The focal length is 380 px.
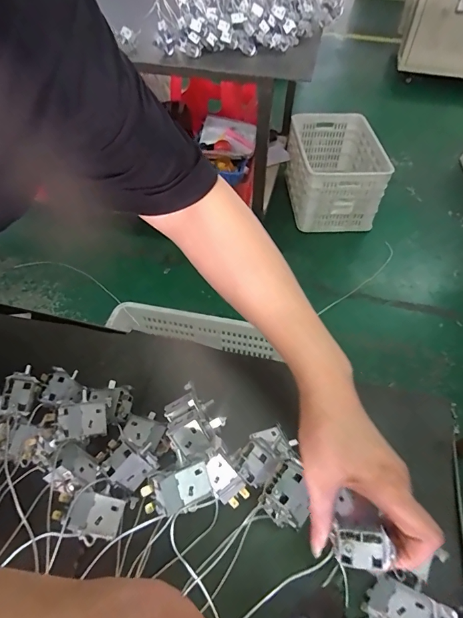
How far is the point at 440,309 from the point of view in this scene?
141.8cm

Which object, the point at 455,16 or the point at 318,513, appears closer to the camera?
the point at 318,513

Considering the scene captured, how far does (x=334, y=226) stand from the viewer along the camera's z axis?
1656 mm

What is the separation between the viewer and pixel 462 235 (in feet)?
5.449

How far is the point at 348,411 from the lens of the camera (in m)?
0.290

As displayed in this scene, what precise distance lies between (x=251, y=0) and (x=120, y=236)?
98.4cm

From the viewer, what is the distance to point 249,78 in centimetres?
111.9

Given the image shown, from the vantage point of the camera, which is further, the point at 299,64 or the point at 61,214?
the point at 61,214

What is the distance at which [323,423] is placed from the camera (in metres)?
0.287

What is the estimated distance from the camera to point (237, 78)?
111.5 centimetres

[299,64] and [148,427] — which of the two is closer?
[148,427]

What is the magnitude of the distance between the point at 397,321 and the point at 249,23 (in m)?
1.096

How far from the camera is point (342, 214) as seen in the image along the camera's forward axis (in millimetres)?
1603

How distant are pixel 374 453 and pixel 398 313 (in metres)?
1.290

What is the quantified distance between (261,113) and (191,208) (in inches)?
38.15

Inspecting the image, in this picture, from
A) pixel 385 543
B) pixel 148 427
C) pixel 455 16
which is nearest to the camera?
pixel 385 543

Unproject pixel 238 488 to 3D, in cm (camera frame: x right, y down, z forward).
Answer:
(0.7, 17.8, 37.5)

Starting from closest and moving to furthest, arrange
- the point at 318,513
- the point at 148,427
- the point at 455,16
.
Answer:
the point at 318,513, the point at 148,427, the point at 455,16

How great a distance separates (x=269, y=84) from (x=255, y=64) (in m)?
0.067

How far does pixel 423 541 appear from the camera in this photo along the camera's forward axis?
0.804 feet

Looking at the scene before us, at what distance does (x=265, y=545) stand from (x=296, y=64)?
1.161 metres

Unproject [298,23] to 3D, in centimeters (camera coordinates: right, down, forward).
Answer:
(19.6, -83.4, 110.1)

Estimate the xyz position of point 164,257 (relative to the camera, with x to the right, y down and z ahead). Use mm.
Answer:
(-295, -228, 1663)
